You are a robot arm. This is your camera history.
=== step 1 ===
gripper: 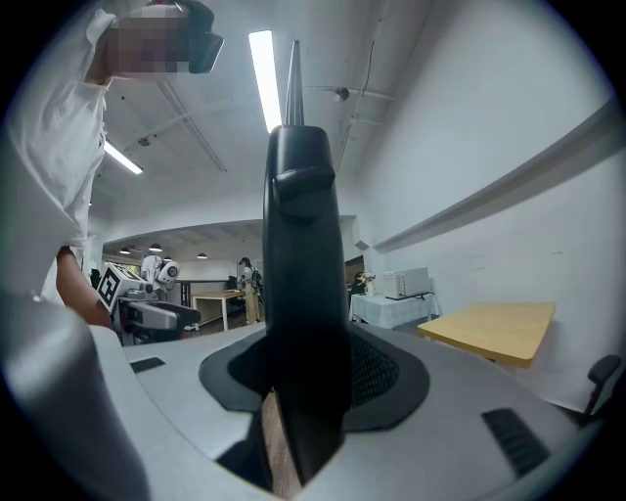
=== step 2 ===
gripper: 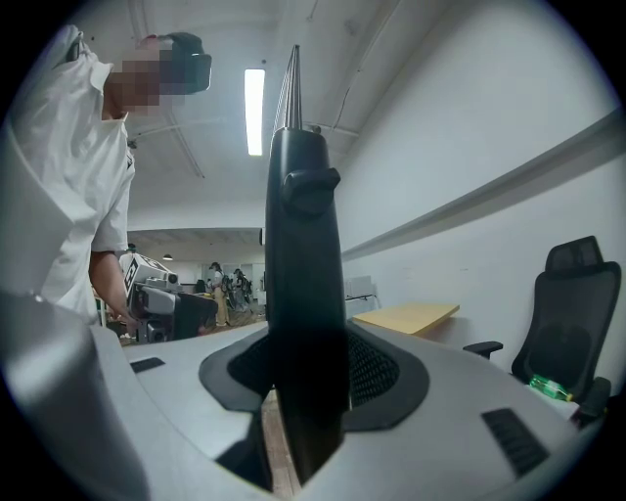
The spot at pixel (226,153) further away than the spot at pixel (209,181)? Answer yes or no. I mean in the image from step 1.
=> No
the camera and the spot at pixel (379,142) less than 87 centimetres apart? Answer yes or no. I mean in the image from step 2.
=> No
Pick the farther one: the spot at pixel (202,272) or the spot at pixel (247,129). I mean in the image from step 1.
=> The spot at pixel (202,272)
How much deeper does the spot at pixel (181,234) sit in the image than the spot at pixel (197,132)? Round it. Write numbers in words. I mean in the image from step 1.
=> Two hundred forty-four centimetres
